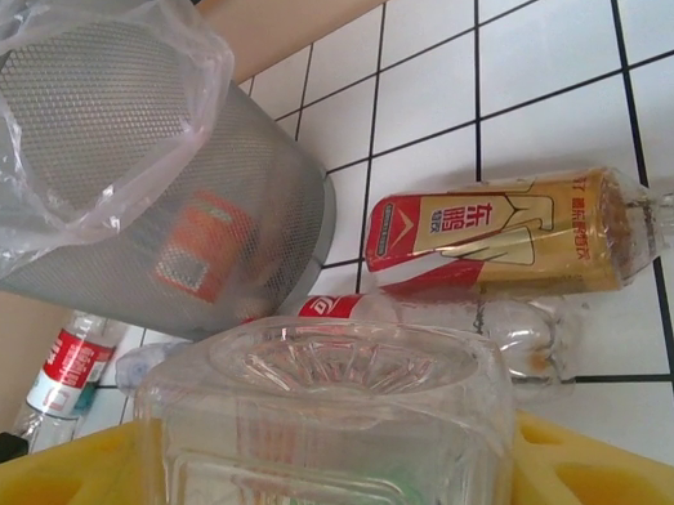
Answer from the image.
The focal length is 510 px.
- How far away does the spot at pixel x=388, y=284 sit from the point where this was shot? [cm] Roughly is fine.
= 32
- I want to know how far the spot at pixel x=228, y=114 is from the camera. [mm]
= 363
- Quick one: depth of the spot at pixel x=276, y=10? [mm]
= 570
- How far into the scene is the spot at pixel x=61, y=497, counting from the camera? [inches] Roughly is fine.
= 3
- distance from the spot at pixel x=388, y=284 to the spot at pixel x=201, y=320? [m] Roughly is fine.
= 0.17
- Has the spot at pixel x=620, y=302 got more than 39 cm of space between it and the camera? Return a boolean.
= False
